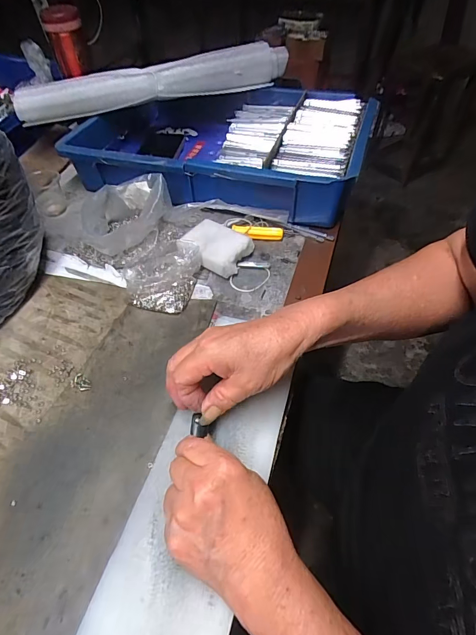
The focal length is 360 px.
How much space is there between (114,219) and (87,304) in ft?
0.531

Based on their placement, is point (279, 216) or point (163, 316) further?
point (279, 216)

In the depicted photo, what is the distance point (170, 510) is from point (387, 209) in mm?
1684

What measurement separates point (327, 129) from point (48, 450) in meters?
0.548

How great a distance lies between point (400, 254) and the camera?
4.699 ft

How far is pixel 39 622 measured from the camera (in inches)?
9.38

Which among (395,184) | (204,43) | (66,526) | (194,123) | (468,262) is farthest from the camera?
(204,43)

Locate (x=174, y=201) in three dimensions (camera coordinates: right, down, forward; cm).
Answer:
(-9.4, -16.8, 53.1)

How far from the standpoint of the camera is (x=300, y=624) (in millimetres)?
200

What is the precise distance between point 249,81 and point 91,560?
668 mm

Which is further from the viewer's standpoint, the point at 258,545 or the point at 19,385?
the point at 19,385

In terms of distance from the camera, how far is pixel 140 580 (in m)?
0.245

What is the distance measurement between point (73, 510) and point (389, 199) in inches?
68.25

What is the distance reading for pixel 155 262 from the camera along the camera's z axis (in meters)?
0.453

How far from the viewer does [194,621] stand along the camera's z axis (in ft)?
0.764

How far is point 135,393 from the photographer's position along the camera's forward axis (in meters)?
0.350

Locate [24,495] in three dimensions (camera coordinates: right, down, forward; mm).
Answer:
(-175, 146, 290)

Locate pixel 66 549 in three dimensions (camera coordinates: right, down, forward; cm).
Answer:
(-12.9, 17.4, 26.5)

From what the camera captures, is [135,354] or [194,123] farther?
[194,123]

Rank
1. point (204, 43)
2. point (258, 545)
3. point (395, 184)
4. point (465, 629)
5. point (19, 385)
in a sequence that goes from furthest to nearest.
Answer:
1. point (204, 43)
2. point (395, 184)
3. point (19, 385)
4. point (258, 545)
5. point (465, 629)

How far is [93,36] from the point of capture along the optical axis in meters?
1.730

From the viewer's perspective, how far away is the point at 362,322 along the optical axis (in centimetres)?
31.0

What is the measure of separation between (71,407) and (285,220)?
35.1cm
